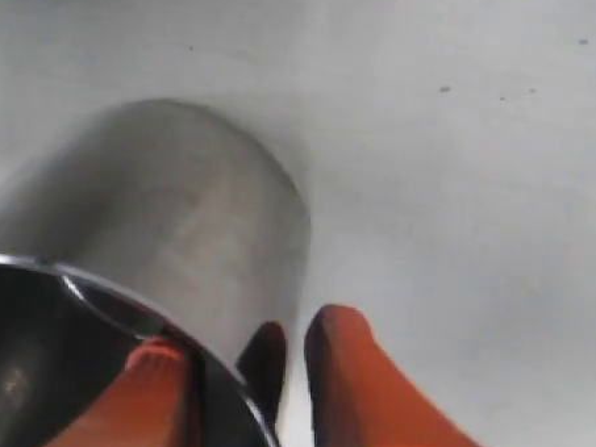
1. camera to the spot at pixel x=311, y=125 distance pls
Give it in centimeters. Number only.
17.1
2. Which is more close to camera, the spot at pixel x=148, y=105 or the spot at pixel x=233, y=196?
spot at pixel x=233, y=196
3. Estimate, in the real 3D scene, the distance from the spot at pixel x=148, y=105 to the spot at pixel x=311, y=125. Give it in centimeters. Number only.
4.3
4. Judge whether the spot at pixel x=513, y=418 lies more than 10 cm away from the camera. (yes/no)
yes
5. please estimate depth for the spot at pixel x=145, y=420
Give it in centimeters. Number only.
7.9
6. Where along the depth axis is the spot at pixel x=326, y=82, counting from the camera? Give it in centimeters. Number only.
16.5
